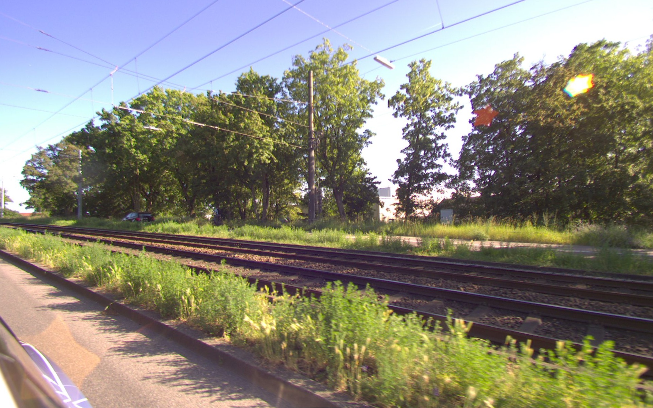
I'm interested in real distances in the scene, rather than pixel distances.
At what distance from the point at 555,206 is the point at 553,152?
364cm

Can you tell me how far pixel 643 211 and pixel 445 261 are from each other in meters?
17.0

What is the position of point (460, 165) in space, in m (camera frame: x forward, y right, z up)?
(28.53, 11.69, 3.03)

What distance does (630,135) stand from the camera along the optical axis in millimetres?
19605

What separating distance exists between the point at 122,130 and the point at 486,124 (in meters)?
37.4

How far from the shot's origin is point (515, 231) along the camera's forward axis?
50.8 feet

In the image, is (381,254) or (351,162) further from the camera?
(351,162)

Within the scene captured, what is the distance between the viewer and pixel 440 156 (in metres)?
25.6

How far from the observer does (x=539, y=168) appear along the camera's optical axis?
2112cm

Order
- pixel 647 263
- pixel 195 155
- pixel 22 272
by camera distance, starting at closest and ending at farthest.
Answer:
pixel 647 263, pixel 22 272, pixel 195 155

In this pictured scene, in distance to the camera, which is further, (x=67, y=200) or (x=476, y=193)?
(x=67, y=200)

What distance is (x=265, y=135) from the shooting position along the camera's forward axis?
23294 millimetres

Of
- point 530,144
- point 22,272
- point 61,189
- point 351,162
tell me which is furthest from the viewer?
point 61,189

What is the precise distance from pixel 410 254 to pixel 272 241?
6.17m

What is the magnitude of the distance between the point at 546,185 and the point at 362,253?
1626cm

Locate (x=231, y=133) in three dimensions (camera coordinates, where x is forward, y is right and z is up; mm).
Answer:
(23681, -6288, 4681)

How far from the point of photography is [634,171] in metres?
17.7

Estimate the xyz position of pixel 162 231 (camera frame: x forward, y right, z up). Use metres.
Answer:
(20.99, -9.86, -1.71)

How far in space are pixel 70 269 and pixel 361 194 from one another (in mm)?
25586

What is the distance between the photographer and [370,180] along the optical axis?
96.6ft

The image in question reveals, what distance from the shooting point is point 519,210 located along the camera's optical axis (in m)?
21.2

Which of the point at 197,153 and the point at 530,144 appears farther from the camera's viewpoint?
the point at 197,153

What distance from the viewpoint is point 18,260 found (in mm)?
9529
